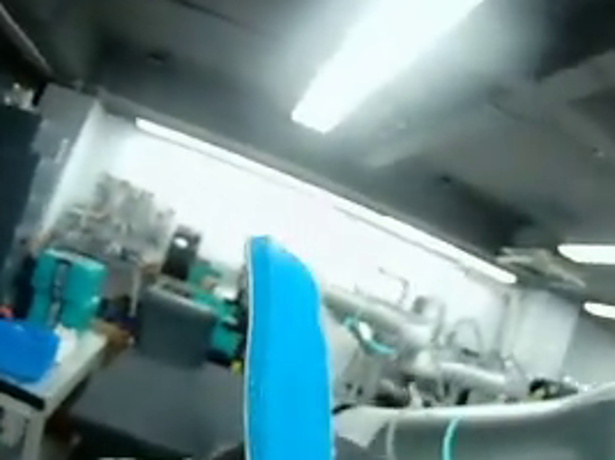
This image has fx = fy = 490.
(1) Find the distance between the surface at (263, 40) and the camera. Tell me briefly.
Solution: 369 centimetres or so.
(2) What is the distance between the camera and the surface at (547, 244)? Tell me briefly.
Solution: I'd estimate 521 centimetres.
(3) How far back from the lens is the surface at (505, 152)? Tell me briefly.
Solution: Looks like 398 centimetres.
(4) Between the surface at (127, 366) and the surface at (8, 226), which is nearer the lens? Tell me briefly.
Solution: The surface at (8, 226) is nearer.
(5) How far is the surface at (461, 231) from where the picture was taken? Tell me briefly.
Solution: Maybe 529 centimetres.
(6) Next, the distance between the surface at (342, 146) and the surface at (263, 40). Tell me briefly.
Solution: It's about 177 centimetres.
